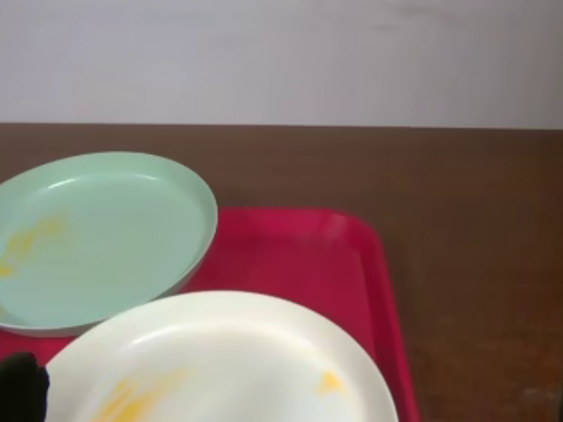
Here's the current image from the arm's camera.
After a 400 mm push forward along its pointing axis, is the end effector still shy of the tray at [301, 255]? no
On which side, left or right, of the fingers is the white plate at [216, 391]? left
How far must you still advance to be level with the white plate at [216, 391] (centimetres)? 14.8 cm
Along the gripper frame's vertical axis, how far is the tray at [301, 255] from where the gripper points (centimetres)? down 14.6 cm
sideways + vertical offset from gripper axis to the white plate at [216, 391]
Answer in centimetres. left 4.6 cm, down 15.4 cm
